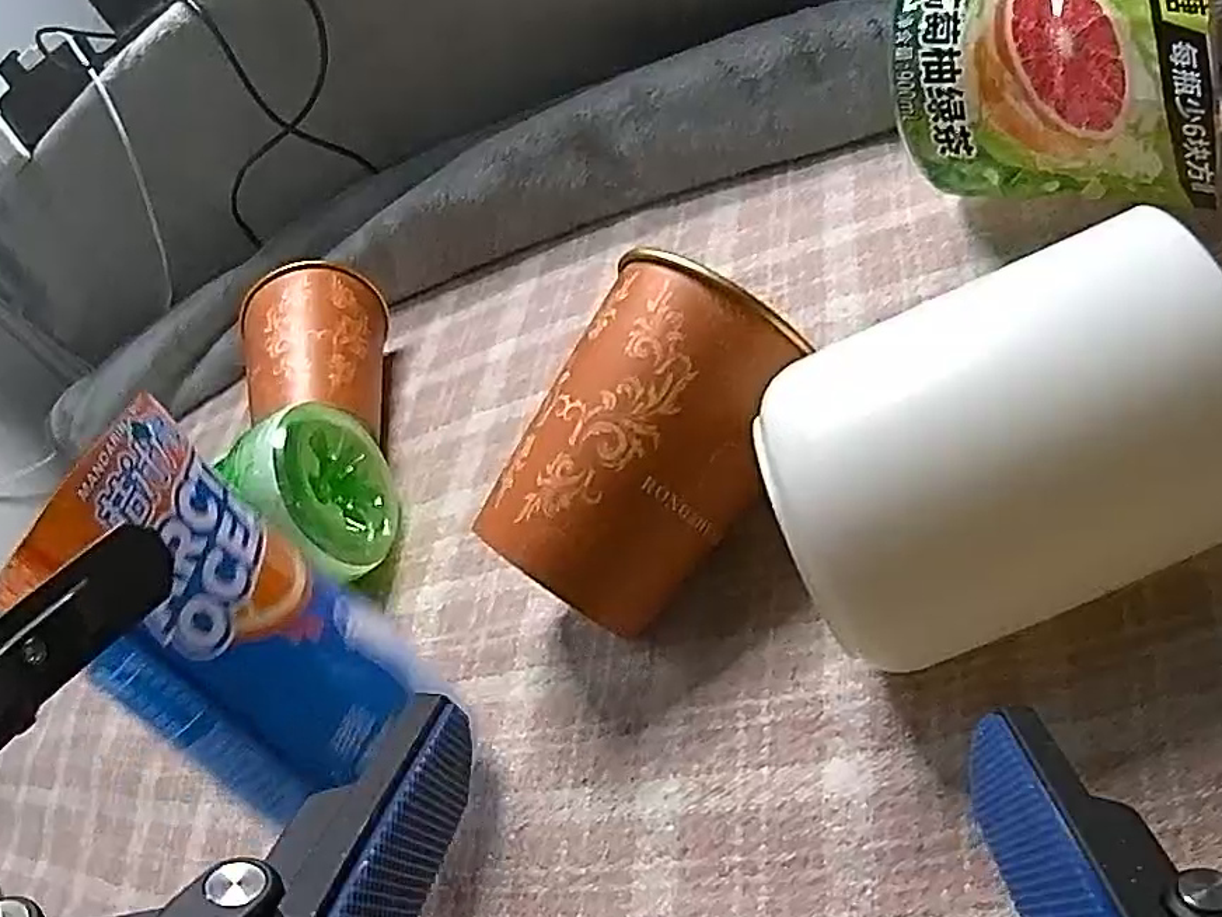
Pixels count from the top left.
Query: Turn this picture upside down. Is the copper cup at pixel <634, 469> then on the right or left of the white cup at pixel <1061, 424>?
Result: right
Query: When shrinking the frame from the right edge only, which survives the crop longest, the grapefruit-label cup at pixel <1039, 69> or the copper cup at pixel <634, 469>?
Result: the copper cup
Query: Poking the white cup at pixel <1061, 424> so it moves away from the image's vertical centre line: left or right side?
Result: left
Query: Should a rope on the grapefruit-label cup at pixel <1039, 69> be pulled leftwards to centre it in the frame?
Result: yes
